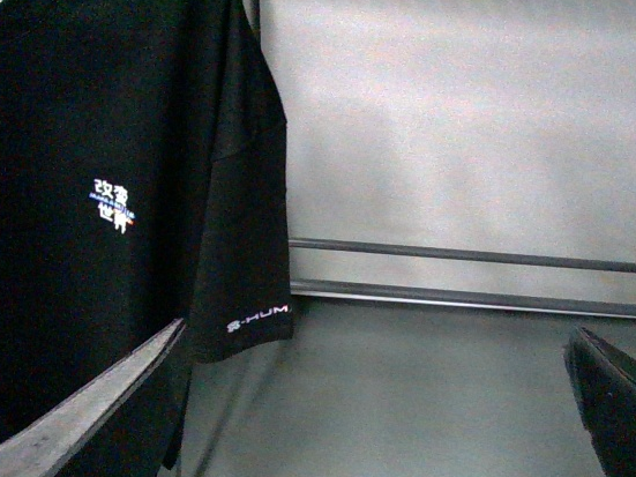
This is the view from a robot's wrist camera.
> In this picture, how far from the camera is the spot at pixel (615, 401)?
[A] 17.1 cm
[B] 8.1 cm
B
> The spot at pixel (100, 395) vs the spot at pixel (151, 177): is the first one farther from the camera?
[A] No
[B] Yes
A
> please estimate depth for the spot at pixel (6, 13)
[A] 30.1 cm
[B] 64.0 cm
A
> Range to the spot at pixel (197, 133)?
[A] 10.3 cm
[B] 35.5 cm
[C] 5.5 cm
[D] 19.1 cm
B
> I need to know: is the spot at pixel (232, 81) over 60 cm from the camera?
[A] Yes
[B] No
B
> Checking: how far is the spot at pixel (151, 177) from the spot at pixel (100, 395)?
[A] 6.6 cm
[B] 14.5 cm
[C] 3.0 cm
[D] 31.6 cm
D
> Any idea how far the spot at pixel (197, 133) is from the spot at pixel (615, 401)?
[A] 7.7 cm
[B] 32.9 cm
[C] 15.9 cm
B
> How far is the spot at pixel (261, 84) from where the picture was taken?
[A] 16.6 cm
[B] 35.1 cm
B
